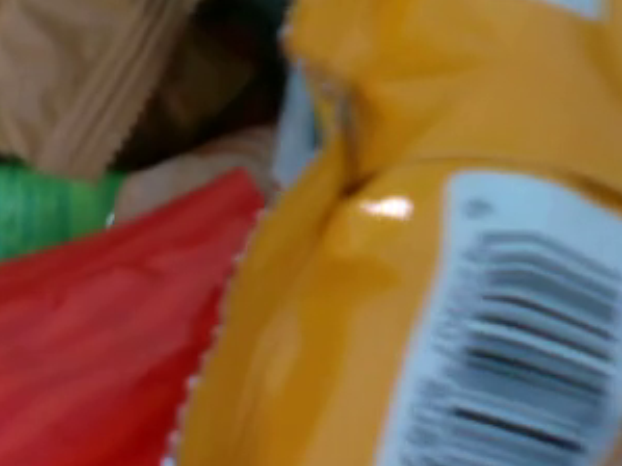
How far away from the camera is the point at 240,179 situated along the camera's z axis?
194mm

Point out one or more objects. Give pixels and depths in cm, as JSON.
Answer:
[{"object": "yellow bag", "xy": [467, 377], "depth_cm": 13.7}]

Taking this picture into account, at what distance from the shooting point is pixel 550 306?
14.2 centimetres

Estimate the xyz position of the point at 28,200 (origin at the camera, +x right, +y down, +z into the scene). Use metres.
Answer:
(-0.046, -0.005, 0.214)

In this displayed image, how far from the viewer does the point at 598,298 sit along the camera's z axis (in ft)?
0.474

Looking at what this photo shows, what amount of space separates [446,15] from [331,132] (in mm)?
22

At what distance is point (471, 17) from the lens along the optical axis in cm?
15.8

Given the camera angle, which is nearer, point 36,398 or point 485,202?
point 485,202

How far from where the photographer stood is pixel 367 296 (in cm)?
14.2

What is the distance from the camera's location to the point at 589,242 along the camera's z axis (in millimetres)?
146

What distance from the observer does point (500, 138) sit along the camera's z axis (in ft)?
0.492

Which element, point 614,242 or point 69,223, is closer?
point 614,242

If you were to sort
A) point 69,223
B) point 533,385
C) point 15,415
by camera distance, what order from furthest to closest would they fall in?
point 69,223 → point 15,415 → point 533,385

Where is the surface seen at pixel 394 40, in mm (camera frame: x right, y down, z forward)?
(10, -24, 158)

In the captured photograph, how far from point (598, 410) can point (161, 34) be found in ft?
0.382

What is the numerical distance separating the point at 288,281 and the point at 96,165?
76 mm

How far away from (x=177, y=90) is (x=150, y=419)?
8.2cm

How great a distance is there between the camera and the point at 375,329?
14.0cm
